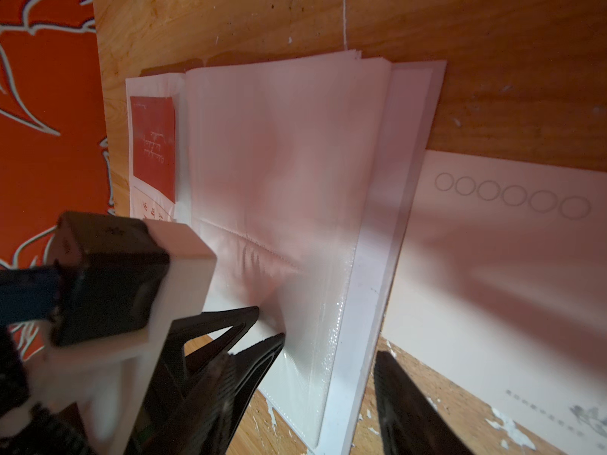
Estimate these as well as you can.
Need depth of point 549,260 from the camera. Report lengths in millimetres. Roughly is fine. Leave out the unit. 89
I'd like to know which is nearer the camera: point 472,40 or point 298,299. point 472,40
From where this photo was taken, how far away is point 142,311 in millimetres? Roughly is fine. Leave out the unit. 99
